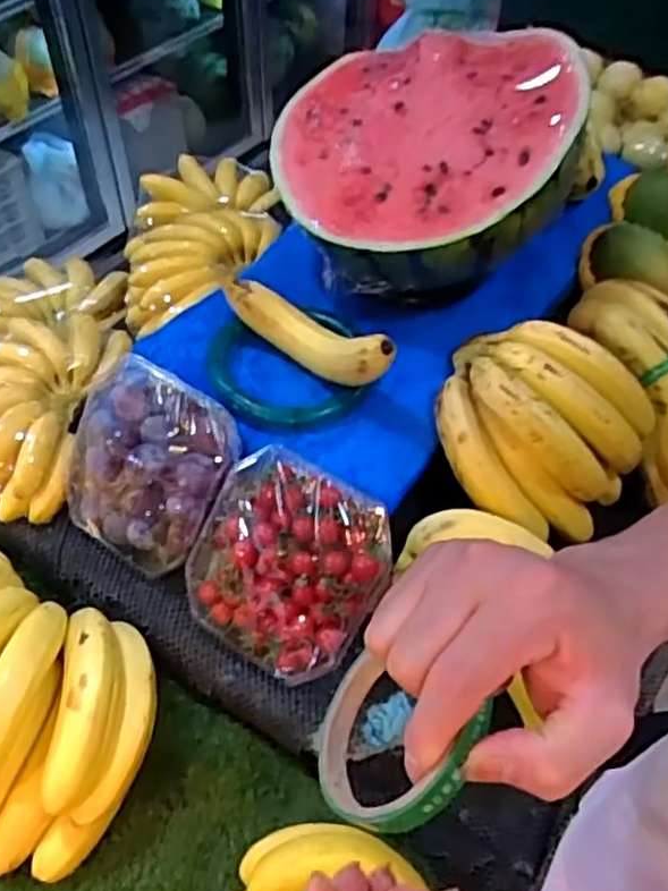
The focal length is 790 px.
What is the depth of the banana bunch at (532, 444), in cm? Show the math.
Endpoints: (445, 380), (635, 470)
Physical size ≈ 17.5 cm
Apparent size = sqrt((635 - 445)^2 + (470 - 380)^2) = 210 px
Depth = focal length * physical size / apparent size = 790 * 17.5 / 210 = 65.8 cm
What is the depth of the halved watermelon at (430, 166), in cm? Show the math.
Endpoints: (270, 166), (588, 166)
Physical size ≈ 28.1 cm
Apparent size = 588 - 270 = 318 px
Depth = focal length * physical size / apparent size = 790 * 28.1 / 318 = 69.8 cm
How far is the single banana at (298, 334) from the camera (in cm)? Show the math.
Endpoints: (223, 292), (393, 361)
Physical size ≈ 15.1 cm
Apparent size = sqrt((393 - 223)^2 + (361 - 292)^2) = 183 px
Depth = focal length * physical size / apparent size = 790 * 15.1 / 183 = 65.2 cm
